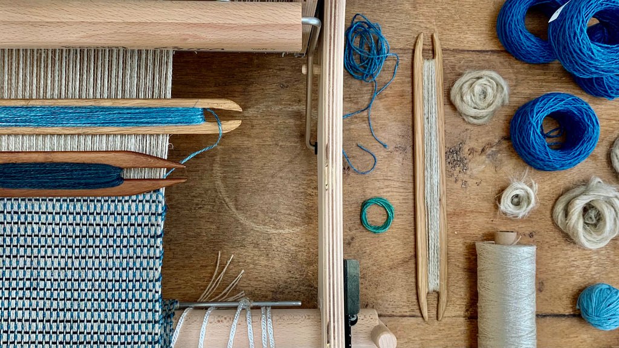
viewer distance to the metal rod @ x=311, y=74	23.2 inches.
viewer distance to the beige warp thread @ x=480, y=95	26.2 inches.
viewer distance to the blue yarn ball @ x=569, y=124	26.6 inches.
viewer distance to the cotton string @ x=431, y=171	26.4 inches.
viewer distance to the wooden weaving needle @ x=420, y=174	26.4 inches.
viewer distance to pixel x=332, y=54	20.1 inches.
